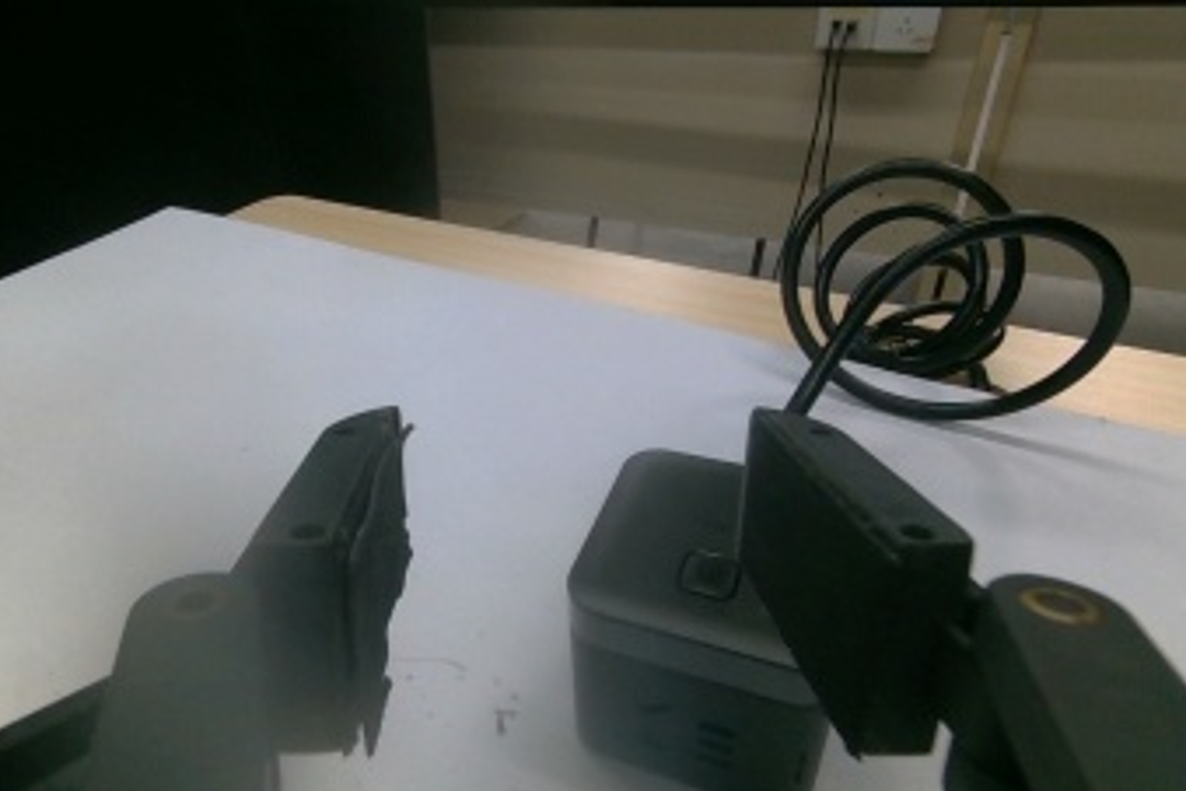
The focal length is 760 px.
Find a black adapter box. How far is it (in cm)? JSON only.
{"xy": [694, 701], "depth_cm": 16.6}
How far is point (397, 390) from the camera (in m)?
0.348
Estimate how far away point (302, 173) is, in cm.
110.4
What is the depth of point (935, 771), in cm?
18.5
